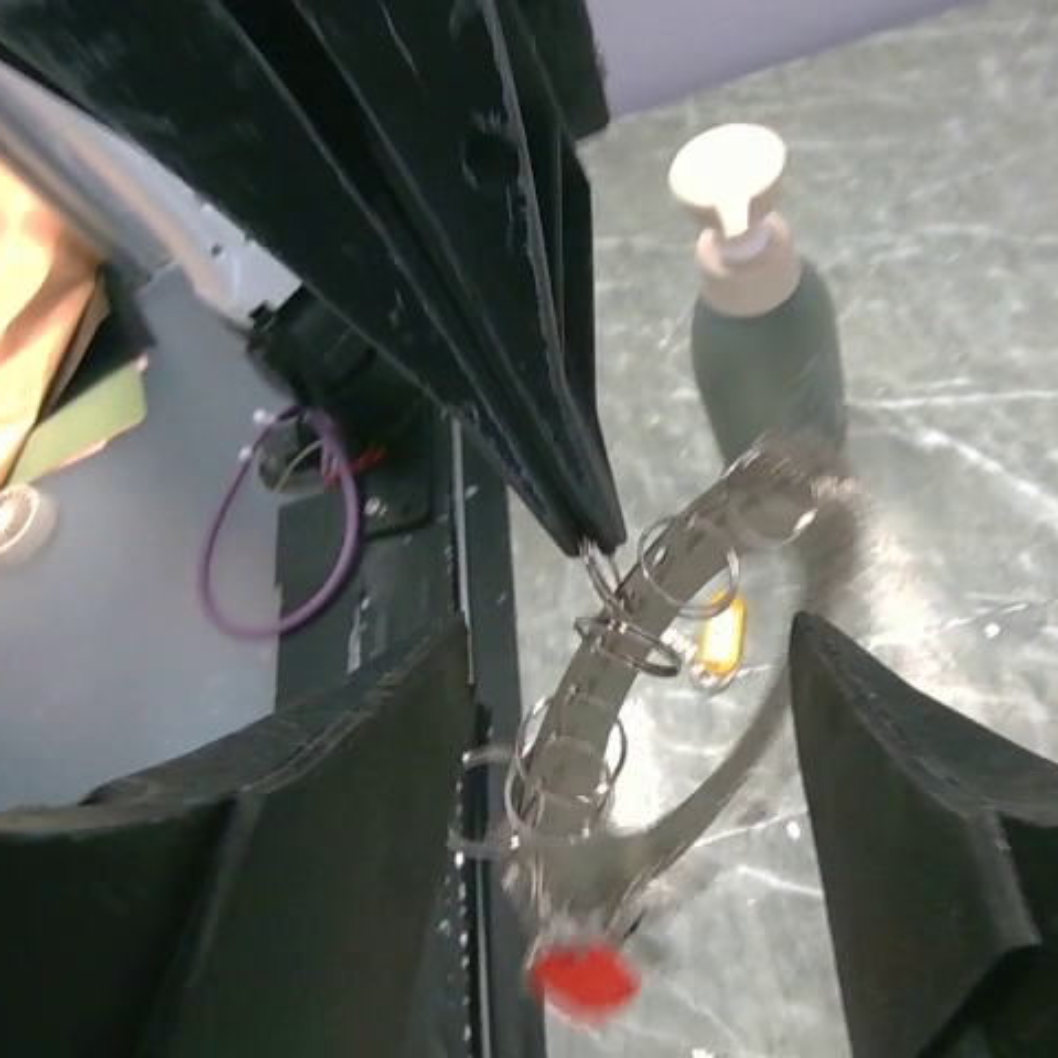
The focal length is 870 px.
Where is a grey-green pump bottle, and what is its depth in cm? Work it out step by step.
Location: (765, 353)
Edges: (734, 126), (776, 428)
Size in pixels = sqrt((776 - 734)^2 + (428 - 126)^2) = 305 px
Actual size: about 14.8 cm
Distance = focal length * actual size / size in pixels = 870 * 14.8 / 305 = 42.2 cm
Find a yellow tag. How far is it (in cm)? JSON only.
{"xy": [721, 638], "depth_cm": 47.5}
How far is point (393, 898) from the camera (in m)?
0.108
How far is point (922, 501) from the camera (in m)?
0.486
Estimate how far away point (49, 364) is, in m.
0.724
